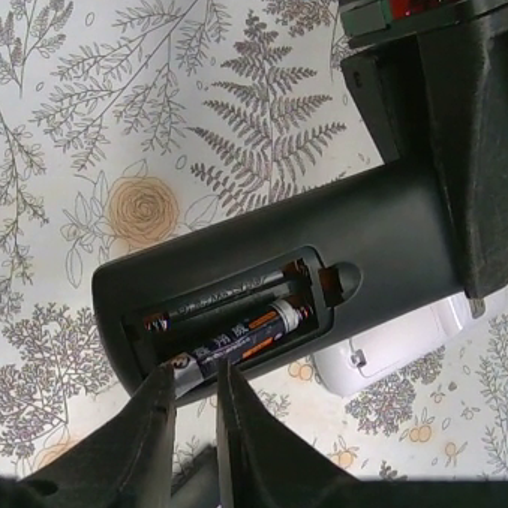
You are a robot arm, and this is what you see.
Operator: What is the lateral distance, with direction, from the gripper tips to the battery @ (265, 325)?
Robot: 1.9 cm right
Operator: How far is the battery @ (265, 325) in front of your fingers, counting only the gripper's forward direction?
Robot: 1.7 cm
